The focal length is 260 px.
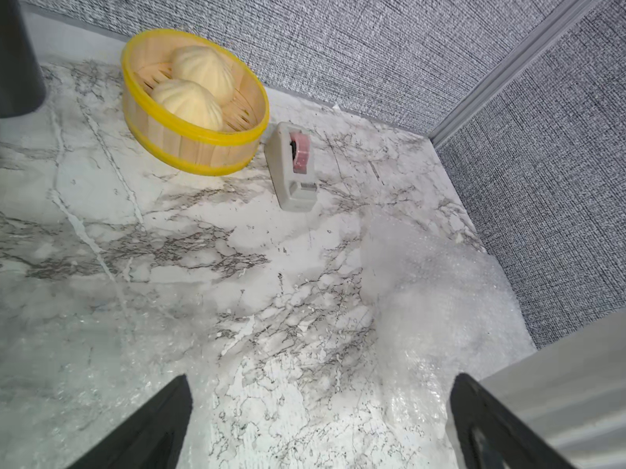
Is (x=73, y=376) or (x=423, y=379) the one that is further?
(x=423, y=379)

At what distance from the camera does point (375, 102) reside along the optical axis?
2.082 feet

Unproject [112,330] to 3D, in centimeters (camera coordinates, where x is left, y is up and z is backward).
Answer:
(16.7, -7.5, -21.8)

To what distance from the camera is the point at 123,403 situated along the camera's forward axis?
0.202 m

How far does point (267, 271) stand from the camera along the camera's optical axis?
0.313 meters

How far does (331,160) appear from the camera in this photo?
1.546 ft

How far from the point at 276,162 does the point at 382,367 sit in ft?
0.958

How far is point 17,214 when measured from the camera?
22.1 centimetres

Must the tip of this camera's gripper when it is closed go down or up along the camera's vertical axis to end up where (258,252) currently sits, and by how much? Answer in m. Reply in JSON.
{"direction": "up", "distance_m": 0.031}

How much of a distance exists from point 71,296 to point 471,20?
0.758 metres

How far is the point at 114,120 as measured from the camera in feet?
0.986

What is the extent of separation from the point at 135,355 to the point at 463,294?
0.512m

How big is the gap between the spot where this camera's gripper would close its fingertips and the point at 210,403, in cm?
18.5

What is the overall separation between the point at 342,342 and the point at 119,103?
37.9 cm

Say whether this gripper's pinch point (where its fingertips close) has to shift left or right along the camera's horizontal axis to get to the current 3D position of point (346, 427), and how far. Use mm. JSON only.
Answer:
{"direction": "right", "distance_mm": 35}

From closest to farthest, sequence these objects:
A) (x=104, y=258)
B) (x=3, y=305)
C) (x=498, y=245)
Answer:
(x=3, y=305), (x=104, y=258), (x=498, y=245)

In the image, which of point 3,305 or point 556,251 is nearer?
point 3,305

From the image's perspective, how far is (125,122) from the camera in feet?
1.003

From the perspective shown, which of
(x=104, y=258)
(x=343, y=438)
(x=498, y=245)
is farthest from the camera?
(x=498, y=245)

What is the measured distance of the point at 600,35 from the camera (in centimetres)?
52.1

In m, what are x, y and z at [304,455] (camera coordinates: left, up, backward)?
(0.008, -0.198, -0.248)

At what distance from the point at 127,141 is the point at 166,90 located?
74 millimetres

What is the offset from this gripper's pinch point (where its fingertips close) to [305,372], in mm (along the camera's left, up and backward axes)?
(8, -89, -188)

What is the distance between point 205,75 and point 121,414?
332mm

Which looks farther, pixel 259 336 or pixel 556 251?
pixel 556 251

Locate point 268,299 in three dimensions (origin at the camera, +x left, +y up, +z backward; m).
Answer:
(0.050, -0.070, -0.298)

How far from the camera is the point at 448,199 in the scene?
629mm
